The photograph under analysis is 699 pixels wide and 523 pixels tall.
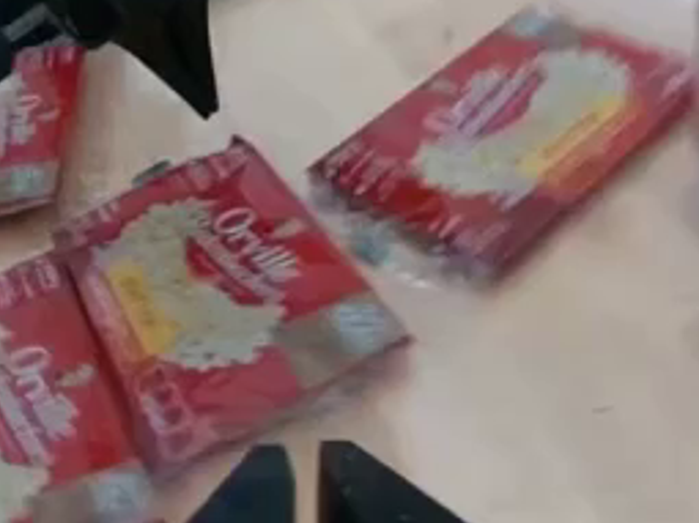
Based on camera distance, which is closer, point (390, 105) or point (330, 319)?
point (330, 319)

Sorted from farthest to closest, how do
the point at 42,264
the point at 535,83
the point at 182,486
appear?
1. the point at 535,83
2. the point at 42,264
3. the point at 182,486

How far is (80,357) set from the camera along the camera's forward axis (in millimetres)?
339

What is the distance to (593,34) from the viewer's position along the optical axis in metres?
0.449

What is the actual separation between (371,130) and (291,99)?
73 mm

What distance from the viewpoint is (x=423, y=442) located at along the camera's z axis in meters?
0.309

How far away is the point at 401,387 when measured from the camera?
0.327 metres

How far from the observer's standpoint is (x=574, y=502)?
0.286m

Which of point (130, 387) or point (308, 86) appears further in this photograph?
point (308, 86)

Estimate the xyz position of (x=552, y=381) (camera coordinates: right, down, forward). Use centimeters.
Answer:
(6.9, 4.3, 32.2)

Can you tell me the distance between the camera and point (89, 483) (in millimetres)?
296

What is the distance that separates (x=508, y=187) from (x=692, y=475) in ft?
0.450

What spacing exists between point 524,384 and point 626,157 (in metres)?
0.122

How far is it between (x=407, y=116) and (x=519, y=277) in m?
0.103

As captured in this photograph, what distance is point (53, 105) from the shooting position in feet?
1.573

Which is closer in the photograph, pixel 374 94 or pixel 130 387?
pixel 130 387

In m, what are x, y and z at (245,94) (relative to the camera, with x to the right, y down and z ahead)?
(-0.058, -0.090, 0.484)

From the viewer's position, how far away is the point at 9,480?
297 millimetres

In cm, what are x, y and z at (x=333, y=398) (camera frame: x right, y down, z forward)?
(-0.7, 5.1, 32.7)

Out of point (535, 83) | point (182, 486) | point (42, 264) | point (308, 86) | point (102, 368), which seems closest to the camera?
point (182, 486)

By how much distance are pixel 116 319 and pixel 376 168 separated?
0.430 ft

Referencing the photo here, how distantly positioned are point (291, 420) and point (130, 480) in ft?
0.203

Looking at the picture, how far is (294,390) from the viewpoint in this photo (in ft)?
1.027
